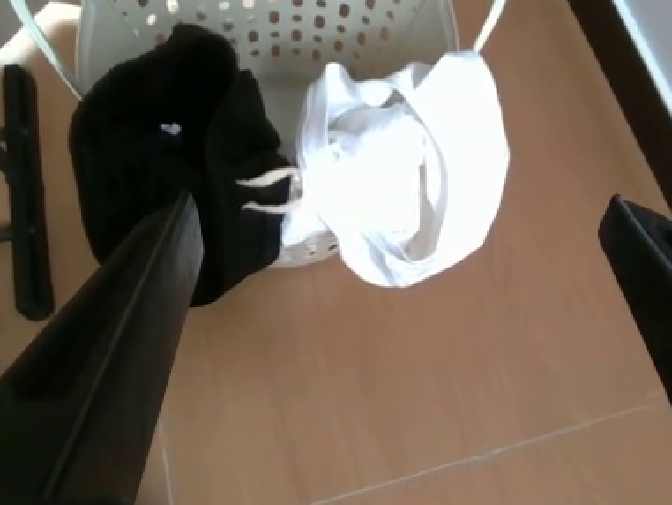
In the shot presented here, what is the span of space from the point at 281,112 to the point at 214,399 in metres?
0.445

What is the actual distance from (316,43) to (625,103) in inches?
21.63

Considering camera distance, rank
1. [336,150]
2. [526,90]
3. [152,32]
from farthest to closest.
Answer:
1. [526,90]
2. [152,32]
3. [336,150]

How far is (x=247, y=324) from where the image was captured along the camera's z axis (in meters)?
0.795

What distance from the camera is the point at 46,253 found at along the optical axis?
2.657 ft

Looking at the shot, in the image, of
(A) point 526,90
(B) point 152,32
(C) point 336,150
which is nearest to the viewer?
(C) point 336,150

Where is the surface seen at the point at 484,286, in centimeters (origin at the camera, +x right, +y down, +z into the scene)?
(21.9, 5.1, 83.3)

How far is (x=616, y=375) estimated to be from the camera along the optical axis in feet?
2.608

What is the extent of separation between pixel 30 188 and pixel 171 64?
472 mm

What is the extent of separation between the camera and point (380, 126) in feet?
1.666

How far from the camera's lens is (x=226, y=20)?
784mm

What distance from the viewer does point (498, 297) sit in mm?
828

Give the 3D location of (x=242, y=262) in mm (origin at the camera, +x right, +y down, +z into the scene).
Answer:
(-78, 8, 483)

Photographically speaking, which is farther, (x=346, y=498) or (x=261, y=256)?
(x=346, y=498)

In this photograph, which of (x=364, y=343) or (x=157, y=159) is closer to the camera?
(x=157, y=159)

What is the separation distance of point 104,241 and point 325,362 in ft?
1.235

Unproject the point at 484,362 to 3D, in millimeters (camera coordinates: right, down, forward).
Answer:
(208, 154, 792)

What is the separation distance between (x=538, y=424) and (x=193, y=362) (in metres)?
0.473

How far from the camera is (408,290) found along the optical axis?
82.3cm

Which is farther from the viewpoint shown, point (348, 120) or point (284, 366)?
point (284, 366)

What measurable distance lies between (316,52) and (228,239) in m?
0.487

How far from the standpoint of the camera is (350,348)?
2.591 feet

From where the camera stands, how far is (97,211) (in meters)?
0.484
